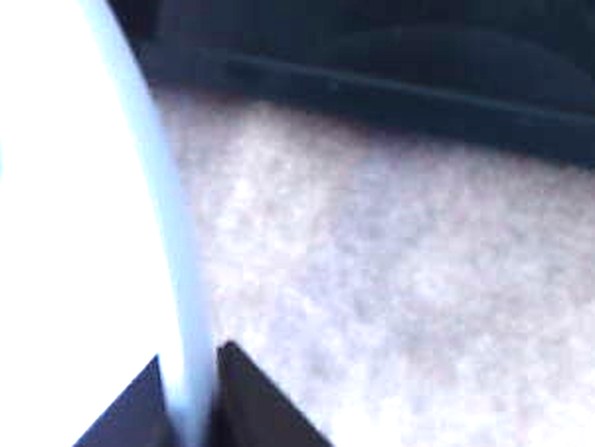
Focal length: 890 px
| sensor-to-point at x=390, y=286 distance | 23.0 cm |
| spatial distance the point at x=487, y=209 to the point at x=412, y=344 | 3.9 cm |
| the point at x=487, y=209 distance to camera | 21.8 cm |
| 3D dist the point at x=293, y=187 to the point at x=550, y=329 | 7.5 cm |
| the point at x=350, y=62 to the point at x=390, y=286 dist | 5.9 cm |
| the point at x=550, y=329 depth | 21.0 cm |
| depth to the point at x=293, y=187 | 24.5 cm |
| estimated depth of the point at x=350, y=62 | 23.4 cm |
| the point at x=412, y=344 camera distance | 22.7 cm |
